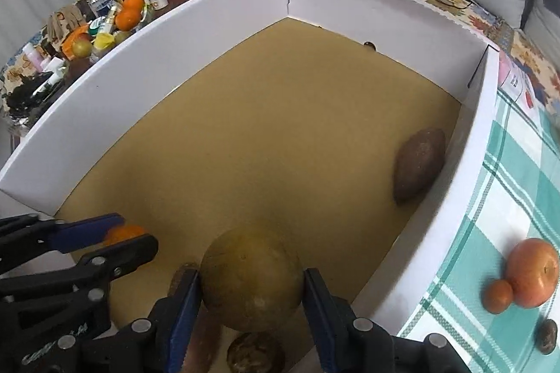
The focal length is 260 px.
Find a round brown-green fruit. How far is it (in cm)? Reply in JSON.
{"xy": [251, 273], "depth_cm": 9.7}
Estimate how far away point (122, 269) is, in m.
0.13
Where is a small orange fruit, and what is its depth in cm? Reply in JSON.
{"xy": [129, 18], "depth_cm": 45.0}
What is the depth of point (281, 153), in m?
0.24
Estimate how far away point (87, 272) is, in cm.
10.2
